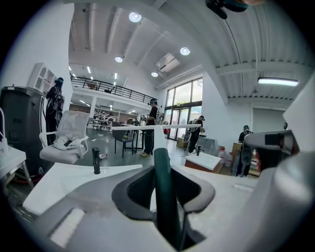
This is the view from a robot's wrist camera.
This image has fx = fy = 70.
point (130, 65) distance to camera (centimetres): 499
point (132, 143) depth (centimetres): 182
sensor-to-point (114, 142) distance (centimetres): 252
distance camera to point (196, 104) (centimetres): 395
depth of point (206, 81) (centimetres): 324
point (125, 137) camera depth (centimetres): 176
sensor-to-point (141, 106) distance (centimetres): 608
